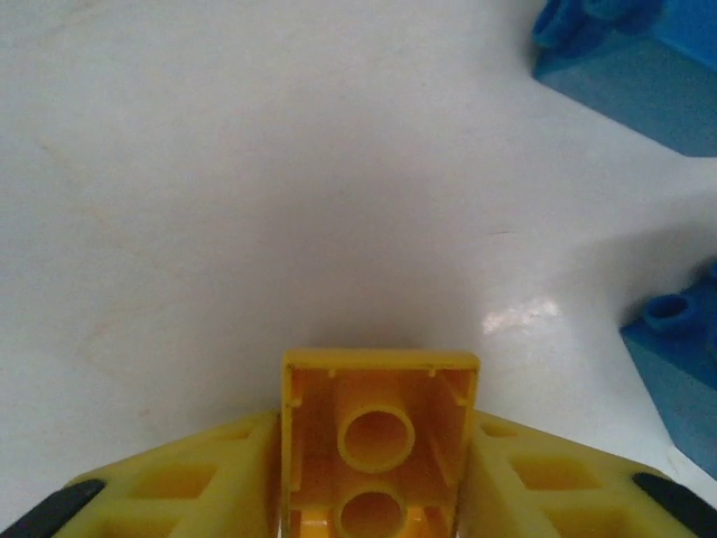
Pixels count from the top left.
[request] how far the yellow brick at <379, 432> from the spot at pixel <463, 331>
(in inches) Digits only.
[reply] 1.1
[request] How far into the scene is the yellow brick at <379, 432>, counting from the camera (inches)? Digits only.
[reply] 3.2
[request] So how far away from us is the spot at pixel <230, 20> in this picture (inches)? Digits only.
[reply] 3.0
[request] Please determine whether the spot at pixel <475, 425> is closer to the camera than the spot at pixel <607, 490>. (Y/N)
[reply] N.
[request] i need the depth for the spot at pixel <463, 331>
(in inches) Digits only.
[reply] 3.7
